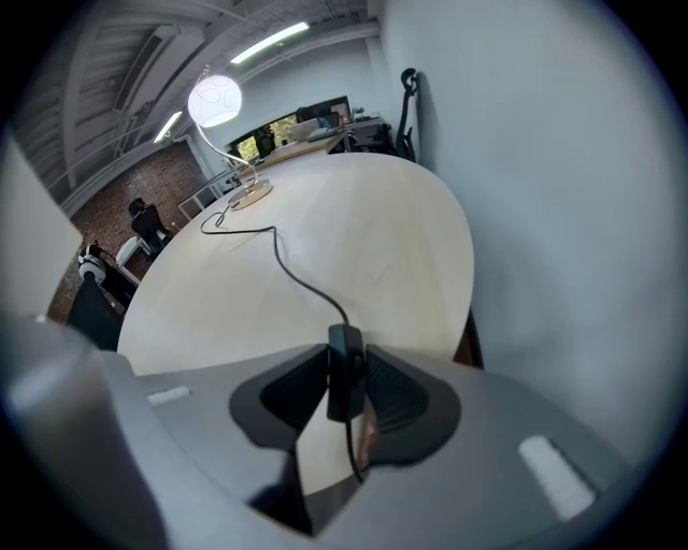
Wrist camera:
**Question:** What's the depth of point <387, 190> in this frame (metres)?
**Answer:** 0.262

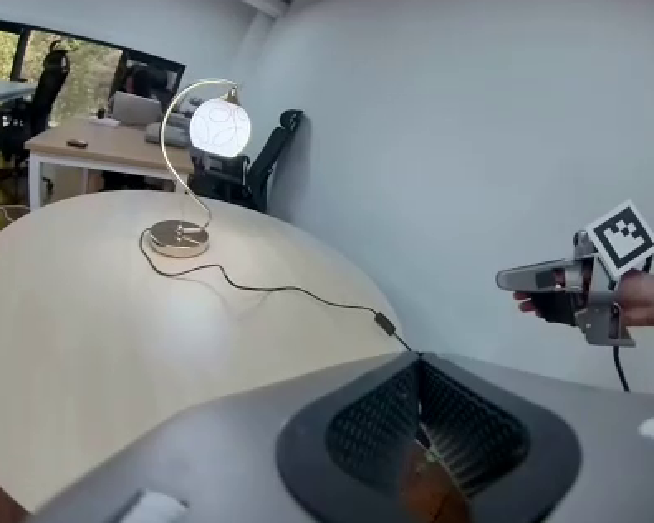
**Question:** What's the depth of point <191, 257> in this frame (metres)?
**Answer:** 0.609

